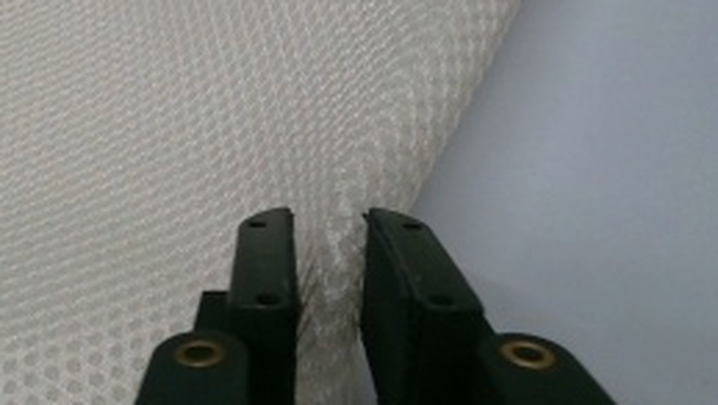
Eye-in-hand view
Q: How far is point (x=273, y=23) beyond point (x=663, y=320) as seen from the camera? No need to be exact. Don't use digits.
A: Four centimetres
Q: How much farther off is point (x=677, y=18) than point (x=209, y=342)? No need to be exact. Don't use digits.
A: Eleven centimetres
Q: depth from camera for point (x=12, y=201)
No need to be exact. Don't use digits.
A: Fifteen centimetres
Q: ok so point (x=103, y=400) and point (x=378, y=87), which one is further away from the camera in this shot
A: Point (x=378, y=87)
